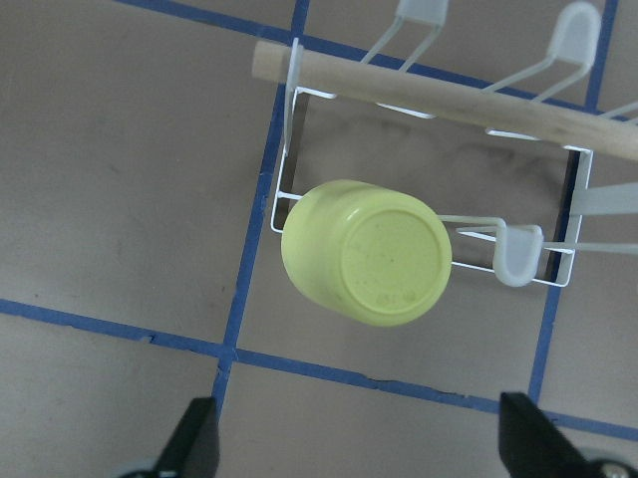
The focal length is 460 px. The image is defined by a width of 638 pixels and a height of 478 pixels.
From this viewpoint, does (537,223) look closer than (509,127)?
No

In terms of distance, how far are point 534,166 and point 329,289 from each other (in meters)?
0.243

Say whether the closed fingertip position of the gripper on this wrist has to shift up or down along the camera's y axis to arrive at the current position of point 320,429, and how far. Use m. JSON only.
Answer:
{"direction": "down", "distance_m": 0.087}

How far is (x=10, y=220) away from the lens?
334 mm

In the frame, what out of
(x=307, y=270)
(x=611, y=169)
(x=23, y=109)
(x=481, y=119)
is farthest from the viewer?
(x=611, y=169)

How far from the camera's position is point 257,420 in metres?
0.347

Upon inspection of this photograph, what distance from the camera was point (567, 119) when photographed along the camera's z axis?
0.586 feet

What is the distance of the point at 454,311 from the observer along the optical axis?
35.6 cm

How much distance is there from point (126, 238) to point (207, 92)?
0.123 m

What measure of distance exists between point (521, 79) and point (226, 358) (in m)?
0.309

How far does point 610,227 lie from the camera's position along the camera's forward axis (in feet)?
1.186

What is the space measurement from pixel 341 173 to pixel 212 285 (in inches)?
5.00

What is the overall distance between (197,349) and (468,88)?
26.3 centimetres

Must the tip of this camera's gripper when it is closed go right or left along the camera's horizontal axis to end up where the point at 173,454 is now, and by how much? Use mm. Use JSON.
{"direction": "left", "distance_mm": 48}

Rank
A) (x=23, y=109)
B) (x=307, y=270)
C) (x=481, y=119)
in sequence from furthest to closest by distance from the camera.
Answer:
(x=23, y=109) → (x=307, y=270) → (x=481, y=119)

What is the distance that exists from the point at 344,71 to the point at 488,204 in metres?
0.222

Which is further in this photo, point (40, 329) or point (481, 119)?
point (40, 329)

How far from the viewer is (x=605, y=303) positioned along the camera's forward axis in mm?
363

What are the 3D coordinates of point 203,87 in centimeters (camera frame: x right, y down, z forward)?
(-8.6, -11.2, 34.1)

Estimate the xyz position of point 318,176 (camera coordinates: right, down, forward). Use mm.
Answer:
(-2, -47, 347)

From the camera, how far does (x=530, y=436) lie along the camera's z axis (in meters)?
0.122

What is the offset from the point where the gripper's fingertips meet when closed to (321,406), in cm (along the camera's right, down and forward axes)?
(-1.1, 6.9, 19.0)

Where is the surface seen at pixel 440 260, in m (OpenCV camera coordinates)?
(0.050, 0.009, 0.196)

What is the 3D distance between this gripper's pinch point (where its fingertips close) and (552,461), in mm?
66

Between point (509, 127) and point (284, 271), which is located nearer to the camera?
point (509, 127)

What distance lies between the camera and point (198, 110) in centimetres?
34.1

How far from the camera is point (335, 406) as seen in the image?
1.152 ft
